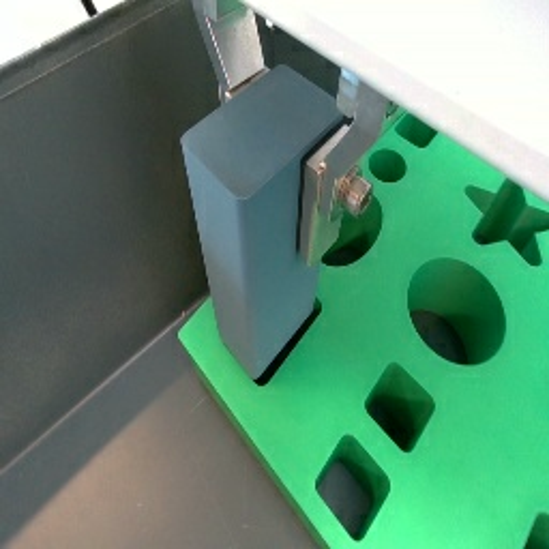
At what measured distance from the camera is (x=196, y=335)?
0.195 meters

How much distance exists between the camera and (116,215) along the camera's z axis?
20.4 cm

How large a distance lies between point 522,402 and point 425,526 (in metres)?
0.070

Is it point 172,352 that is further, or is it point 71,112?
point 172,352

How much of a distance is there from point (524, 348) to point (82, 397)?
27.5 centimetres

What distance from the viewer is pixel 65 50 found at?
0.540 feet

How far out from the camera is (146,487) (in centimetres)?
20.7

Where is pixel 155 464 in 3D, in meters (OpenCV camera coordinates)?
(-0.072, 0.091, 0.213)

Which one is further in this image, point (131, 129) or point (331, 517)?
point (131, 129)

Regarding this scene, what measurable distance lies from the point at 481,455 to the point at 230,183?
15.1cm

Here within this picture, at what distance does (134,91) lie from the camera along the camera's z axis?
18.6cm

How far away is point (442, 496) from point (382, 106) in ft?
0.440

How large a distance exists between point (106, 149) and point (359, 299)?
6.25 inches

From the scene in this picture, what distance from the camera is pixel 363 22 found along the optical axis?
0.068m

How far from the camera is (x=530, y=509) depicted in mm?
147

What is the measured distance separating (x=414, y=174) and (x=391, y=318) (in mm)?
90

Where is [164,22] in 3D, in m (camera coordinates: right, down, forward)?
(-0.058, -0.104, 0.183)

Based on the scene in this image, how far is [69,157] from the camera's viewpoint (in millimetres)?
179

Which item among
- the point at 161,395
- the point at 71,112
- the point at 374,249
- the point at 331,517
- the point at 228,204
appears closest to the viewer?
the point at 228,204

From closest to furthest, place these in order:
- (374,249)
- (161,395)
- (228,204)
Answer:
(228,204), (374,249), (161,395)

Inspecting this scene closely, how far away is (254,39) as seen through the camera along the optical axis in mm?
126

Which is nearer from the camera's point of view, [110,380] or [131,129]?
[131,129]

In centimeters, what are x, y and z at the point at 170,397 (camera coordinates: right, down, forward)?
(-6.7, 6.4, 23.0)
